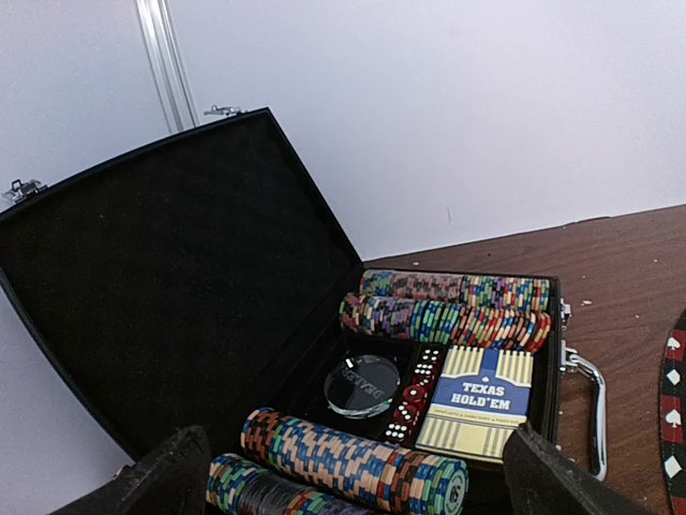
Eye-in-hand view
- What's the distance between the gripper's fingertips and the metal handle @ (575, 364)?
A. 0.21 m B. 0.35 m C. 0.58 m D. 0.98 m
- A
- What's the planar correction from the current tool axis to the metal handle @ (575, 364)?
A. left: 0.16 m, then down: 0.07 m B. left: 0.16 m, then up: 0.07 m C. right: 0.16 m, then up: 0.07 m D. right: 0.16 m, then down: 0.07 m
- D
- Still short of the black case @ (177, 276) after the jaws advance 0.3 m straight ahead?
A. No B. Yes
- A
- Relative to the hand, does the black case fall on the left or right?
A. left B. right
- A
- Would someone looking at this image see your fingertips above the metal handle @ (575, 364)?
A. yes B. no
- B
